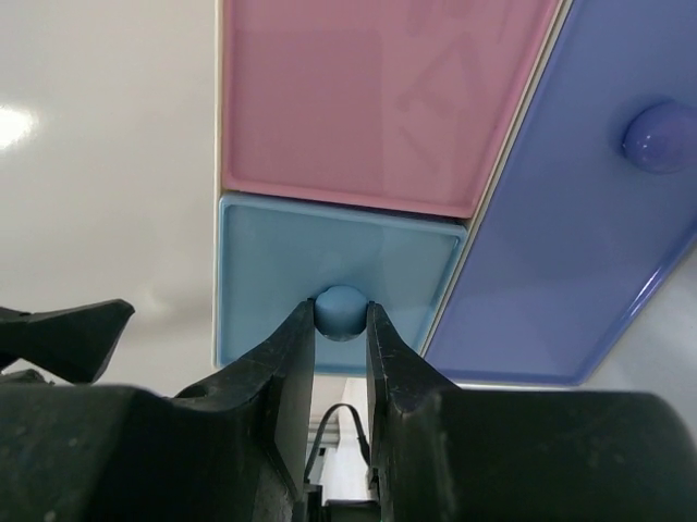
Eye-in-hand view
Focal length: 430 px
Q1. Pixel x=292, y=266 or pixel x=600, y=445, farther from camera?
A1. pixel x=292, y=266

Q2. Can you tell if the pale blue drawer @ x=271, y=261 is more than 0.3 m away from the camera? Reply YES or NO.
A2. NO

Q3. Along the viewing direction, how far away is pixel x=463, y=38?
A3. roughly 0.099 m

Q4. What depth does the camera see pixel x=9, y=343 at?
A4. roughly 0.280 m

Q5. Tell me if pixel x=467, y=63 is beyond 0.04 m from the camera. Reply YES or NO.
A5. YES

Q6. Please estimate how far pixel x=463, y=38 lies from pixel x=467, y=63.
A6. roughly 0.006 m

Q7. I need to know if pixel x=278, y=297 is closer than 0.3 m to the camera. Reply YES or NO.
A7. YES

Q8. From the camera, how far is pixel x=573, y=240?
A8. roughly 0.133 m

